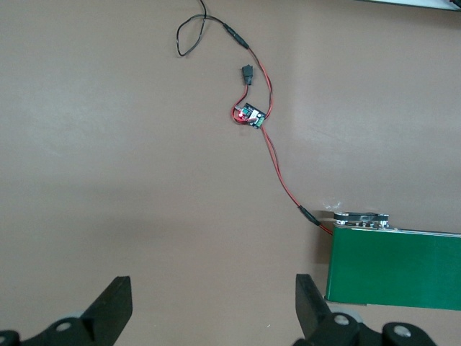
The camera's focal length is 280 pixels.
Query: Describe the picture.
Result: Two black gripper fingers are above a plain beige surface with a green block at the right, a small circuit board, and red and black wires with dark connectors.
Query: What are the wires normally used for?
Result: They are normally used to carry electrical power or signals between parts.
Query: Checking alignment with the small circuit board seen at (250, 116): does the arm go left or right?
Result: right
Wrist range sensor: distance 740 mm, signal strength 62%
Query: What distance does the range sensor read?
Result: The range sensor reads 740 mm.
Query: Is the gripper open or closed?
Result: The gripper is open.
Query: What vertical jog, in the gripper's own frame, puts the fingertips in line with the small circuit board seen at (250, 116)? Report lengths in centimeters.
Result: 14.8 up
